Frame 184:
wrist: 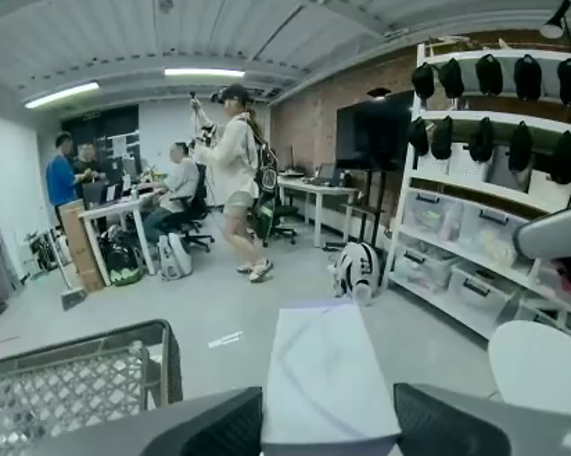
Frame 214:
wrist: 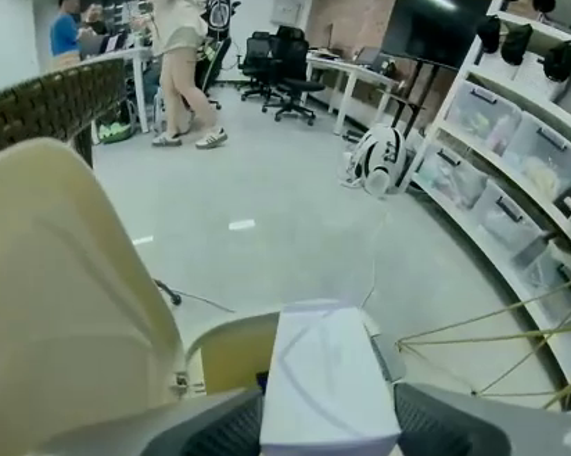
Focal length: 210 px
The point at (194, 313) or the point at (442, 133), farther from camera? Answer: The point at (442, 133)
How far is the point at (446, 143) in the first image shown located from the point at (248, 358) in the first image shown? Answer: 171.9 centimetres
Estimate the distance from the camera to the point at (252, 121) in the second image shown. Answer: 224.3 centimetres
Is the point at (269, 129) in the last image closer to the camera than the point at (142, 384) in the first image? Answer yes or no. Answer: No
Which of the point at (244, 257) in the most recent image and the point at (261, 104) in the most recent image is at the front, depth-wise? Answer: The point at (244, 257) in the most recent image
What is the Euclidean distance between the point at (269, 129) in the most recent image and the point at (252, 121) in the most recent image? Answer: 30.3 centimetres
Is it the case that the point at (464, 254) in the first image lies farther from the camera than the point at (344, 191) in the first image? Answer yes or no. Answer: No
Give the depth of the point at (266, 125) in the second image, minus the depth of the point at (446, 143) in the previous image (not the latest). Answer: 111.6 centimetres
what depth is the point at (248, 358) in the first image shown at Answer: 101.1 centimetres
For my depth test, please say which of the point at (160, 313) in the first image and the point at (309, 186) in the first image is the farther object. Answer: The point at (309, 186) in the first image
